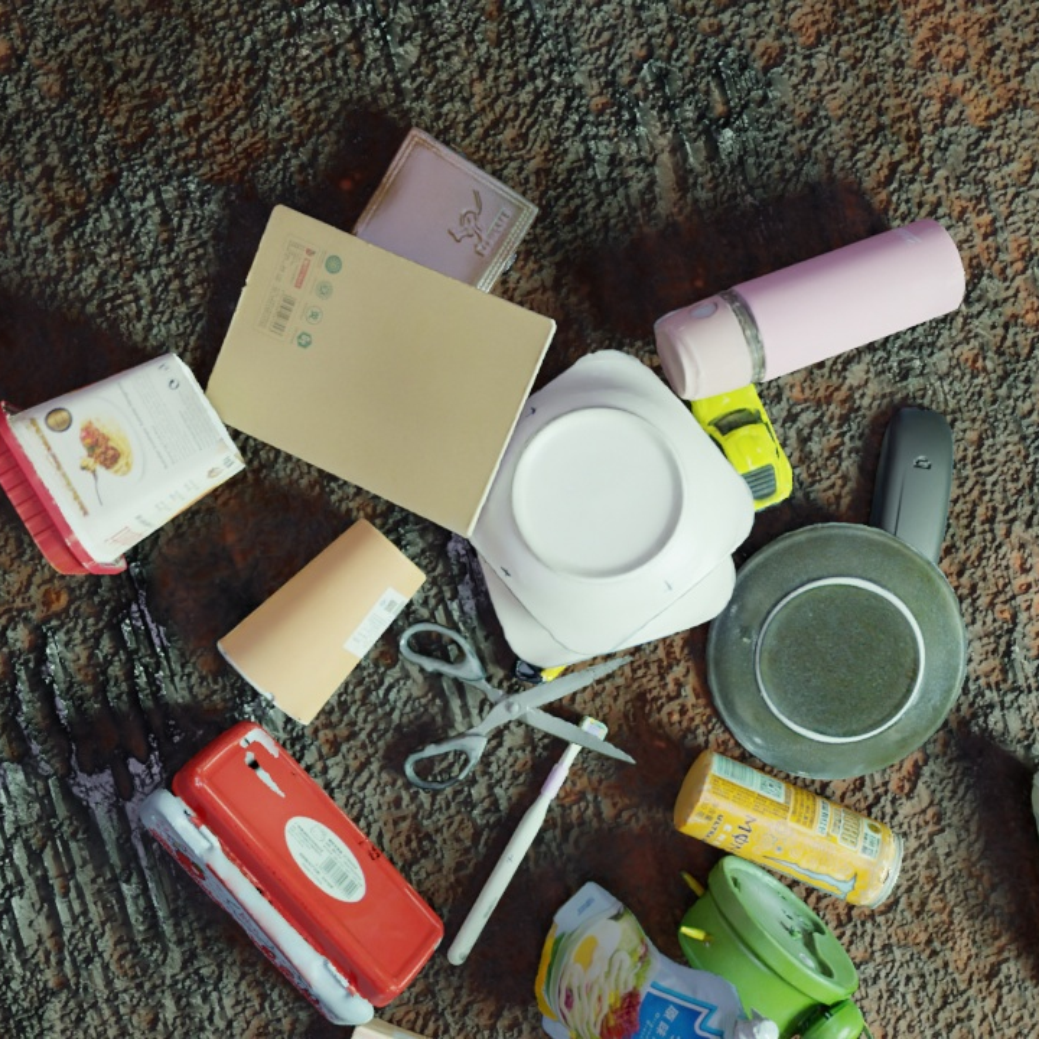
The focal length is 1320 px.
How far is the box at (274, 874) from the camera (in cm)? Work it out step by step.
Opposite edges: (189, 759), (406, 989)
Actual size across the line of sight ≈ 20.6 cm
Size in the image = sqrt((406 - 189)^2 + (989 - 759)^2) = 316 px
Depth = focal length * actual size / size in the image = 1320 * 20.6 / 316 = 86.1 cm
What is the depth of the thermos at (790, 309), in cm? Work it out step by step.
Opposite edges: (663, 366), (961, 258)
Actual size across the line of sight ≈ 21.0 cm
Size in the image = sqrt((961 - 663)^2 + (366 - 258)^2) = 317 px
Depth = focal length * actual size / size in the image = 1320 * 21.0 / 317 = 87.4 cm
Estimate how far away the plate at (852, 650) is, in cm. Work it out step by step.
Opposite edges: (705, 650), (966, 650)
Actual size across the line of sight ≈ 17.6 cm
Size in the image = 966 - 705 = 261 px
Depth = focal length * actual size / size in the image = 1320 * 17.6 / 261 = 89.0 cm
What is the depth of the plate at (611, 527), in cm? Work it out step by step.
Opposite edges: (600, 350), (600, 656)
Actual size across the line of sight ≈ 19.5 cm
Size in the image = 656 - 350 = 306 px
Depth = focal length * actual size / size in the image = 1320 * 19.5 / 306 = 84.1 cm
